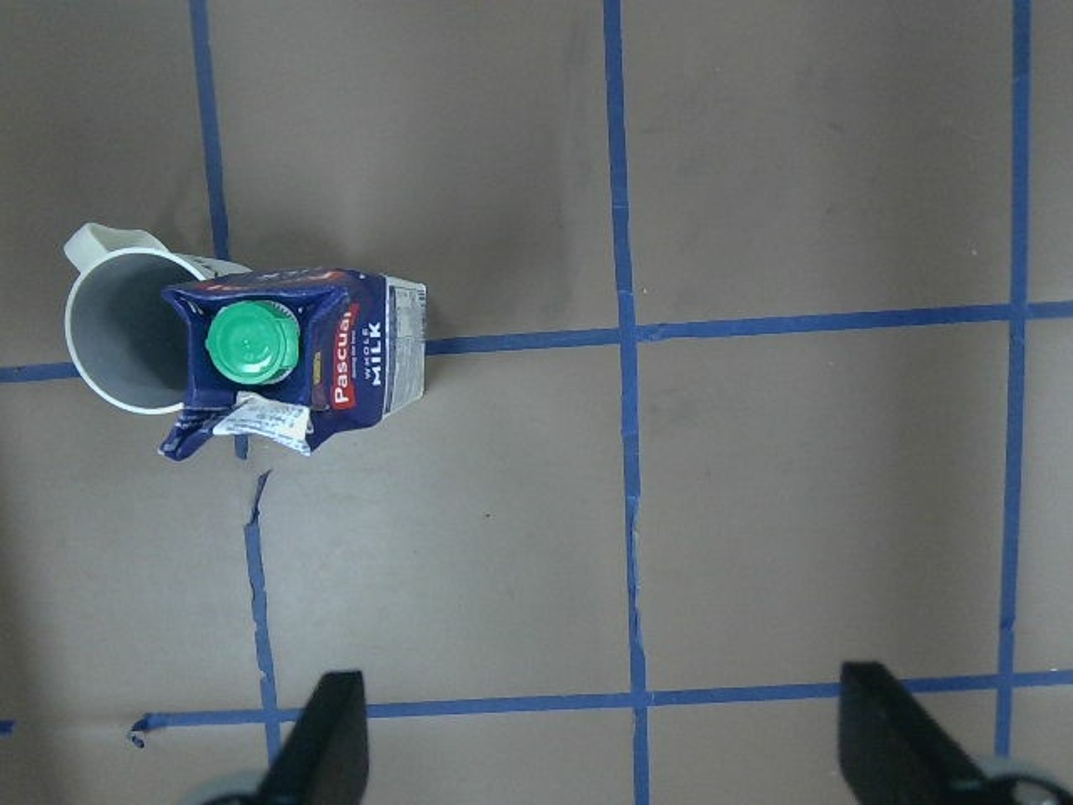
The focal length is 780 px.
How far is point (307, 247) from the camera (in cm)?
47.7
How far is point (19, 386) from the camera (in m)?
0.49
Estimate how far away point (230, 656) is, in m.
0.52
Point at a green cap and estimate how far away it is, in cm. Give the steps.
Position in the image: (252, 342)
Edge pixels: (207, 342), (299, 342)
Size in the image = 299 − 207 = 92 px
Real size ≈ 3.4 cm
Distance from the camera = focal length × real size ÷ size in the image = 780 × 3.4 ÷ 92 = 28.8 cm
